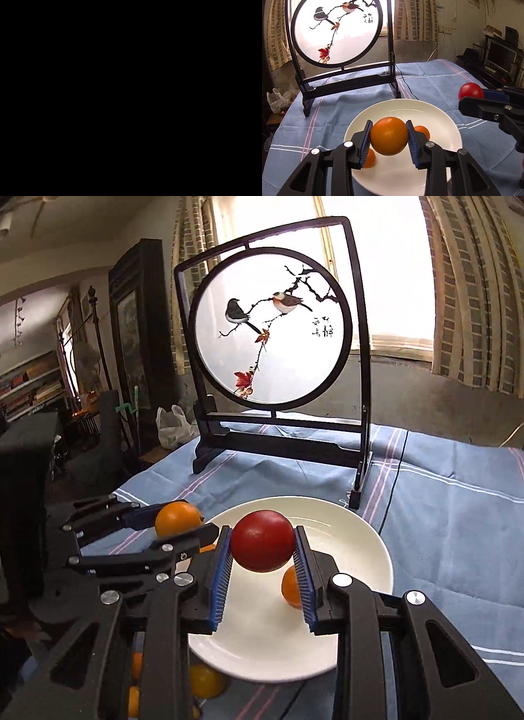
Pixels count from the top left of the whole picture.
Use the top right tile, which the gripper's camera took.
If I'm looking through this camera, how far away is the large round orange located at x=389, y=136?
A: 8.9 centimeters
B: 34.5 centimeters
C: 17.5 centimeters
A
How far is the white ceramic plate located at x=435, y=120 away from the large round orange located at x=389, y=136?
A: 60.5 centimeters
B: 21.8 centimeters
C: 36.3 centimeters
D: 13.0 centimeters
B
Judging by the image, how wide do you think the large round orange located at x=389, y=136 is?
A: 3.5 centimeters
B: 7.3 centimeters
A
